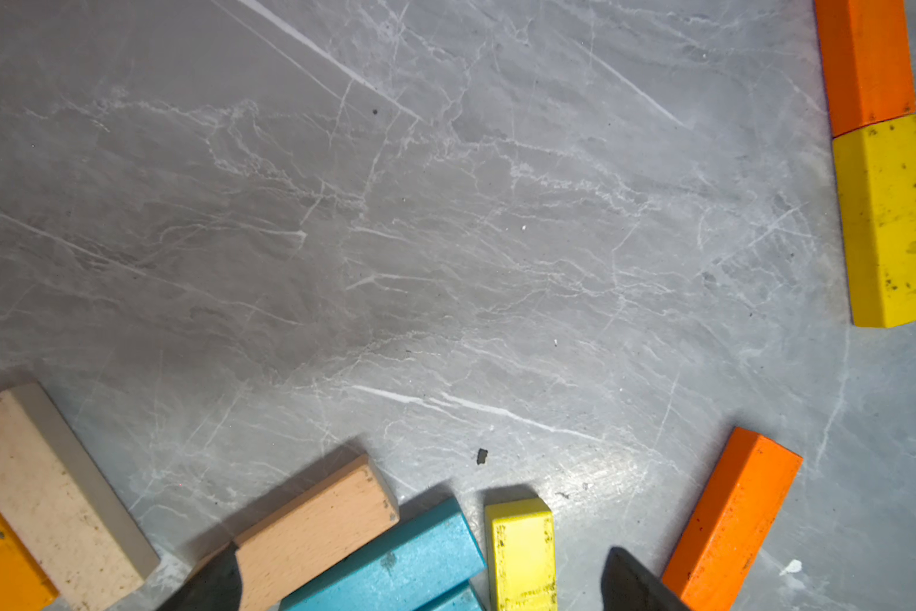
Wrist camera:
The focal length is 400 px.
Does the orange block seen at column 756, row 469 appear on the right-hand side relative to the gripper? Answer: yep
Which direction and how far sideways to align the fingertips with the pale tan block seen at column 23, row 454, in inches? A rough figure will do. Answer: left by 6 inches
Which way is the yellow block seen at column 521, row 523, left or right of the gripper jaws? Answer: right
